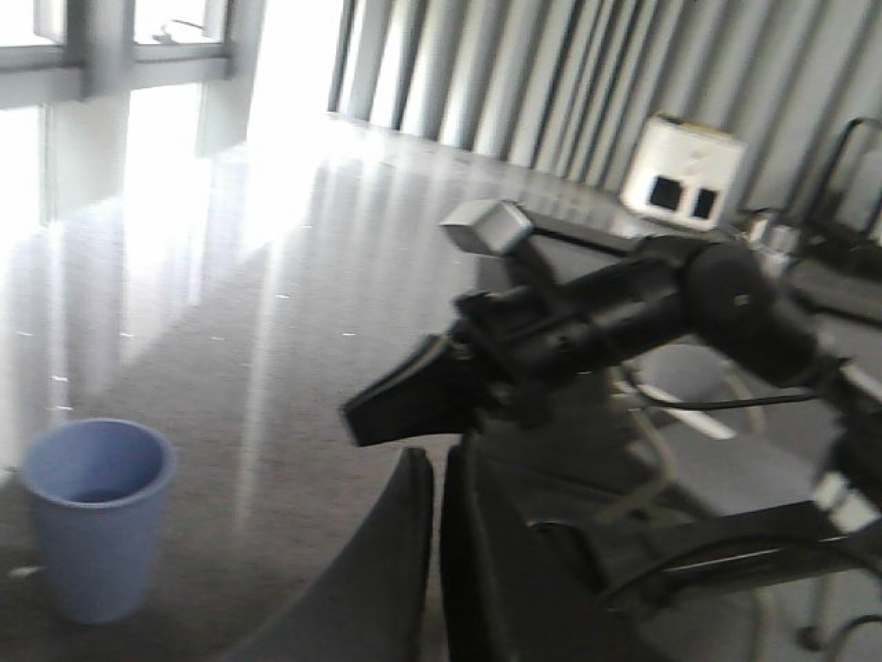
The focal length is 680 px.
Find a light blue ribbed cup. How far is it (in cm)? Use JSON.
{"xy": [97, 475], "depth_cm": 44.2}
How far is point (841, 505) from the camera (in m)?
0.493
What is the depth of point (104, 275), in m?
0.846
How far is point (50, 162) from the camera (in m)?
1.612
